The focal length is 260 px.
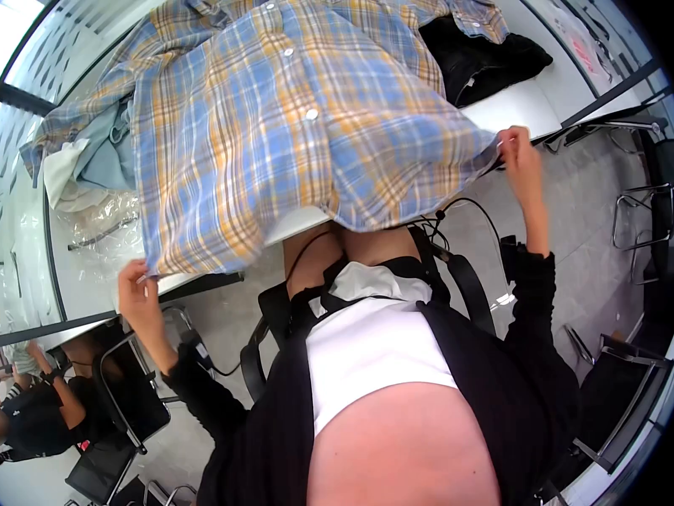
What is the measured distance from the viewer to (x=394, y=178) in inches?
13.33

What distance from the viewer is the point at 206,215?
0.921 feet

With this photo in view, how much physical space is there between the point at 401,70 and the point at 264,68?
19.2cm

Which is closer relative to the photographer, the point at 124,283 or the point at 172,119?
the point at 124,283

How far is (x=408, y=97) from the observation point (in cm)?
29.5

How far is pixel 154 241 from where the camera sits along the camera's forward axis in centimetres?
29.5

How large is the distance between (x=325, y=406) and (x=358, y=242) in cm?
41.5

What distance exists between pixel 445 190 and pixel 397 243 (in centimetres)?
20.9

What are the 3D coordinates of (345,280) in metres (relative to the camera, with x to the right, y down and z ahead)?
(0.014, 0.049, 0.457)

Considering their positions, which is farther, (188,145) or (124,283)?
(188,145)

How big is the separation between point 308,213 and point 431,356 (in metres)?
0.241

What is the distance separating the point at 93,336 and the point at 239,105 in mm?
835

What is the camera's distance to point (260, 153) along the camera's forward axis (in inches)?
10.67

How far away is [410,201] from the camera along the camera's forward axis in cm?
35.9

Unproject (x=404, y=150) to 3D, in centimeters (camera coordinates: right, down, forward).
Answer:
(8.5, -12.4, 29.5)

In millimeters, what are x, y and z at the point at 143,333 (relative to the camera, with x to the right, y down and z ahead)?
(-253, 110, 261)

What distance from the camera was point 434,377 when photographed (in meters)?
0.180

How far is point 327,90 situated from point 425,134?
131 millimetres

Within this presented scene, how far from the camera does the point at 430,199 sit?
36.2 centimetres

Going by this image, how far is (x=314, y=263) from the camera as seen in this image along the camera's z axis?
0.566 metres
